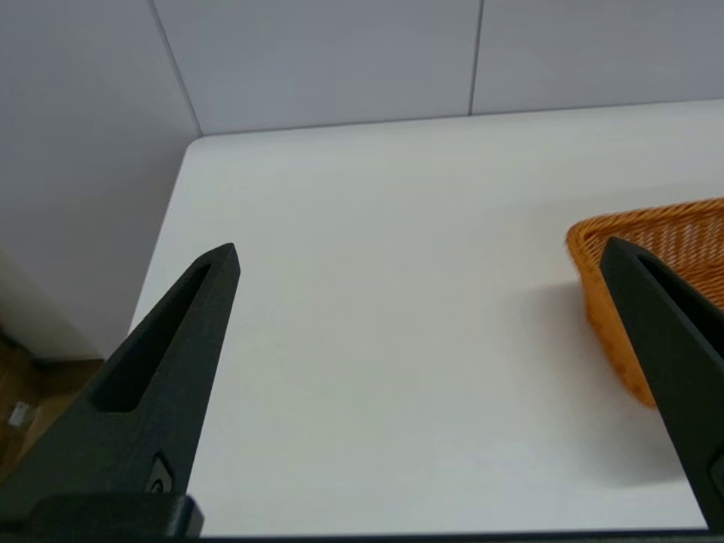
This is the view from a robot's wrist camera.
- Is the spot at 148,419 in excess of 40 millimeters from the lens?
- Yep
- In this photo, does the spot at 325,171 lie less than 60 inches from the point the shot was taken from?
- Yep
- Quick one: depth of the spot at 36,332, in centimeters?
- 115.3 centimeters
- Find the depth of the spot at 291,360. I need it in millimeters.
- 469 millimeters
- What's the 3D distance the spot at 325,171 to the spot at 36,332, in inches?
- 35.4 inches
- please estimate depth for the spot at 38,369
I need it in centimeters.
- 125.4 centimeters
